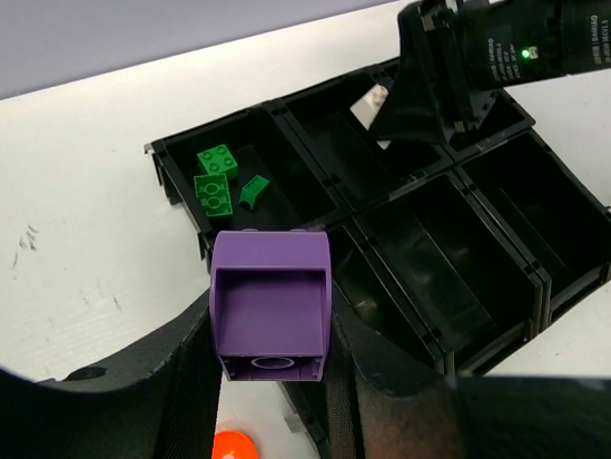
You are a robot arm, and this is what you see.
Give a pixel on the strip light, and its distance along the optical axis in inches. I'd need a view that shows the strip light, and this one doesn't.
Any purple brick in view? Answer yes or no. yes
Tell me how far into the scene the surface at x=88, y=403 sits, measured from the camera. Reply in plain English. It's roughly 1.8 inches from the lens.
